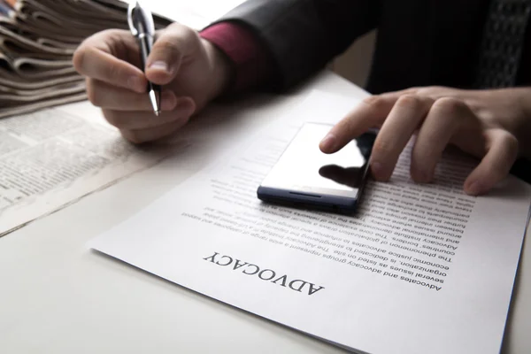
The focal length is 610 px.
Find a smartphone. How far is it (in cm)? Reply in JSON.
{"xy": [319, 173], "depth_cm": 41.5}
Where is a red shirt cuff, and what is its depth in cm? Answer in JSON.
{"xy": [240, 53], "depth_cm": 56.3}
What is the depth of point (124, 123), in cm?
47.7
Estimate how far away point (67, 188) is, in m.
0.424
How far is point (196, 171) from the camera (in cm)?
44.3
